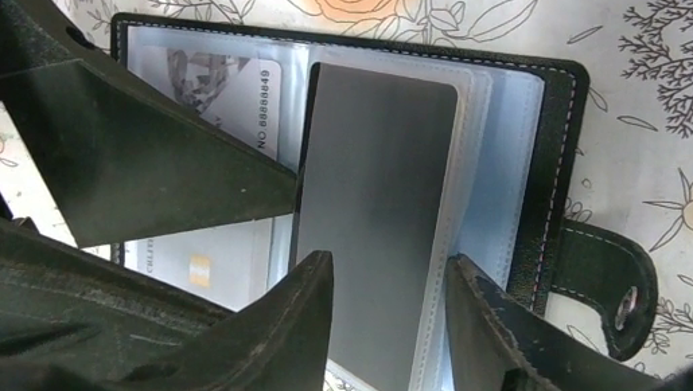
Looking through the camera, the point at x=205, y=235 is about 21 cm away.
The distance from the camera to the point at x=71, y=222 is 19 cm.
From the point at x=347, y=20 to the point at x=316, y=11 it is 1 cm.
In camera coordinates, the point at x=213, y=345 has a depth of 9 cm.
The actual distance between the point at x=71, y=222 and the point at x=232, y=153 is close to 6 cm.
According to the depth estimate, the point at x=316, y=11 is 18 cm from the camera.
